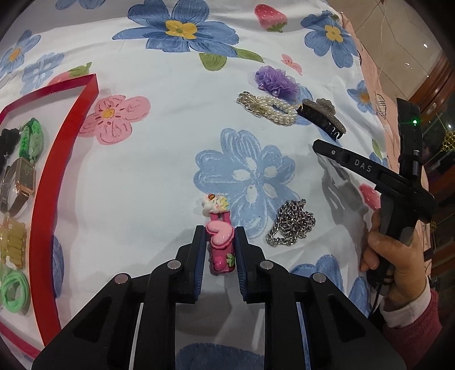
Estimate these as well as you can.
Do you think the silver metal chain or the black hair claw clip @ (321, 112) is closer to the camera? The silver metal chain.
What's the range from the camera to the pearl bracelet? 9.1in.
